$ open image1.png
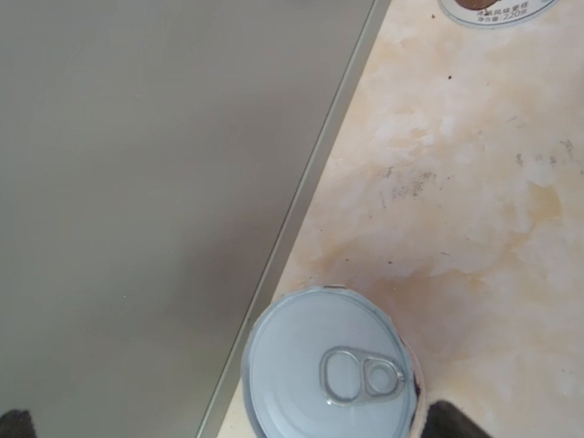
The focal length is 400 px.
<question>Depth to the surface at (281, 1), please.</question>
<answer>19.2 centimeters</answer>
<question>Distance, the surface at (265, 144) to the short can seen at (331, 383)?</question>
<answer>11.2 centimeters</answer>
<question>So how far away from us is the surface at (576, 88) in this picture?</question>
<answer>25.0 centimeters</answer>
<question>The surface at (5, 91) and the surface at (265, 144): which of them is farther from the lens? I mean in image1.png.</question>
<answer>The surface at (265, 144)</answer>
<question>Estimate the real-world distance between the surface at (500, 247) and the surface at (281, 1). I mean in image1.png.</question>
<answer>16.5 centimeters</answer>
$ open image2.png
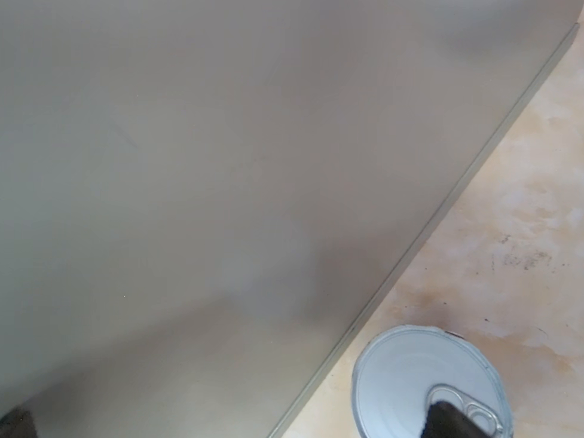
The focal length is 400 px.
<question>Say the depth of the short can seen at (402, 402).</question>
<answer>22.8 centimeters</answer>
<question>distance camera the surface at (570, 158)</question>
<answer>31.6 centimeters</answer>
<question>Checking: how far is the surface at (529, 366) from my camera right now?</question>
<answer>27.6 centimeters</answer>
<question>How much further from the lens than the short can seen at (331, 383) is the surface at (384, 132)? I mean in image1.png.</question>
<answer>9.8 centimeters</answer>
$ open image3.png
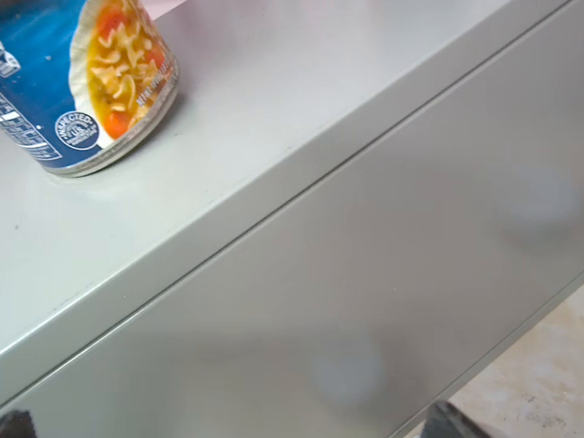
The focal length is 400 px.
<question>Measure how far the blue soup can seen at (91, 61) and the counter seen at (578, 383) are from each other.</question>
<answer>46.2 centimeters</answer>
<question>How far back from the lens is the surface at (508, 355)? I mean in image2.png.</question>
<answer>28.0 centimeters</answer>
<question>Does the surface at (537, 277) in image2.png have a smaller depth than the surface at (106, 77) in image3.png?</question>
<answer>No</answer>
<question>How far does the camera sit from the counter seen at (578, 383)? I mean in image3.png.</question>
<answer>40.9 centimeters</answer>
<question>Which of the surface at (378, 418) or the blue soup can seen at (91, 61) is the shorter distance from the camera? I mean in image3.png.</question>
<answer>The blue soup can seen at (91, 61)</answer>
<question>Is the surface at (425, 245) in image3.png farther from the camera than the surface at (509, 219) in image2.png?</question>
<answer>No</answer>
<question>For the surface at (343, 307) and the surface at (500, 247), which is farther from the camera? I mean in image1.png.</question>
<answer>The surface at (500, 247)</answer>
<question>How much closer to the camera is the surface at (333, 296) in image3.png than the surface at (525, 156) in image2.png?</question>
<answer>11.4 centimeters</answer>
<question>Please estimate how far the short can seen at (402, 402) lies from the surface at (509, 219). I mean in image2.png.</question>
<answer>15.3 centimeters</answer>
